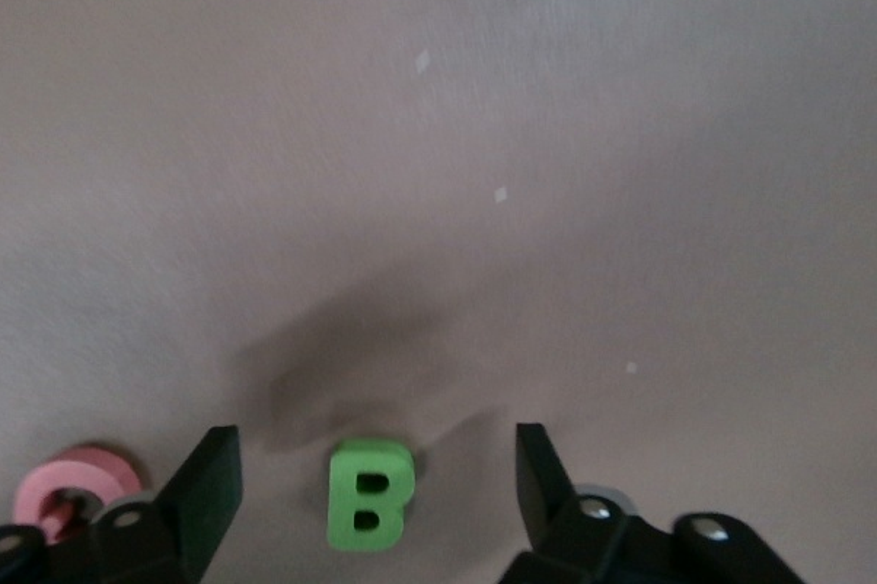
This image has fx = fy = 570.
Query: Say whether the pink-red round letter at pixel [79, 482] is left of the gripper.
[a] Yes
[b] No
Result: [a] Yes
